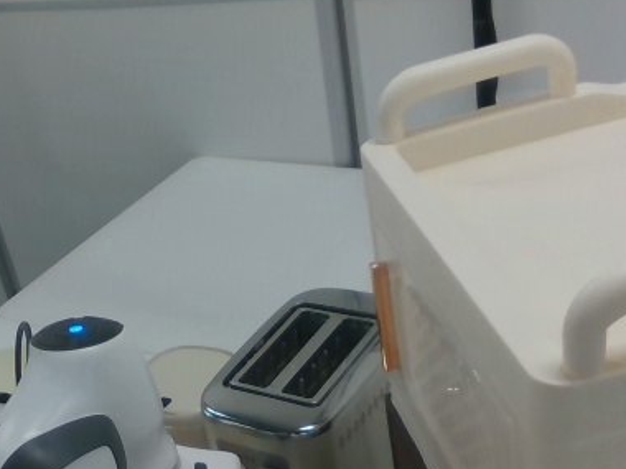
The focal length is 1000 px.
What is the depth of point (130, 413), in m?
0.734
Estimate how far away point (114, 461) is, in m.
0.714
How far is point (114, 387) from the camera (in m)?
0.721
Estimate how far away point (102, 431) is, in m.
0.709
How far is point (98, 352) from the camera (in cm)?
71.0
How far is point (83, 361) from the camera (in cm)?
70.6
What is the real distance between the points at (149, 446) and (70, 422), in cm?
8.1
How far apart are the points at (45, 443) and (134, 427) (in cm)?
8.0
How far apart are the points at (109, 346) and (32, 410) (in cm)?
7.2
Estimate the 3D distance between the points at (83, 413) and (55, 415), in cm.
2.2
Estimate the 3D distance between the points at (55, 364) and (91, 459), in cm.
7.2
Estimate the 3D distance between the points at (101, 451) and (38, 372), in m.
0.072
